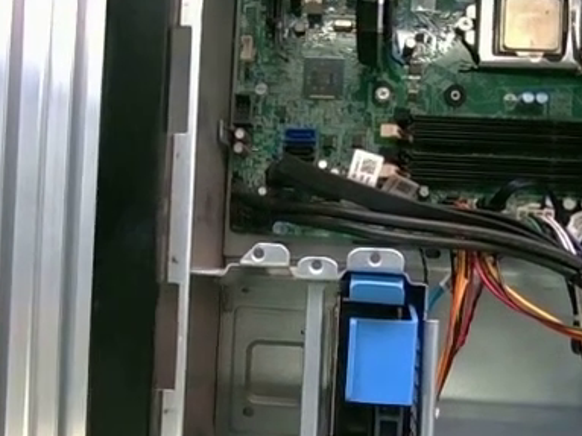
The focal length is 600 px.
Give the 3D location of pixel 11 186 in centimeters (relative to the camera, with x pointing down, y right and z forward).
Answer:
(-1.8, -16.4, 36.5)

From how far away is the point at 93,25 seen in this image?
37.1 centimetres

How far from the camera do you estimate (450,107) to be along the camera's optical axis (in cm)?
32.7

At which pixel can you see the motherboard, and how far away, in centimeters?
(493, 78), 32.7 centimeters

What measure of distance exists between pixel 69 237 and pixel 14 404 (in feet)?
0.34

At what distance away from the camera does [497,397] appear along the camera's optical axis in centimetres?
32.5

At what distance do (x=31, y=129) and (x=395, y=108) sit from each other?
0.21 metres

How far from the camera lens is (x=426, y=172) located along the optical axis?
1.041 feet

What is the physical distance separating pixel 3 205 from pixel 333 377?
0.26 m

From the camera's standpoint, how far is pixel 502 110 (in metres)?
0.32

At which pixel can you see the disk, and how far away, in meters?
(376, 424), 0.182 meters

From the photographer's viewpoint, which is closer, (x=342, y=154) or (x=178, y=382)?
(x=178, y=382)

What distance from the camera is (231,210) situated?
32.5 centimetres

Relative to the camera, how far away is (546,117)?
0.32 meters

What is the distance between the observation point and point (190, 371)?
0.895ft

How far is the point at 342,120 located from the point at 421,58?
0.05 metres

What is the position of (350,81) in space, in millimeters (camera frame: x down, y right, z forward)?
(-74, 33, 334)

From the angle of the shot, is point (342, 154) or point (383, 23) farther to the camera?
point (342, 154)

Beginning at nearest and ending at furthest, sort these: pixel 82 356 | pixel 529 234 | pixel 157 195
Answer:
pixel 157 195 → pixel 529 234 → pixel 82 356
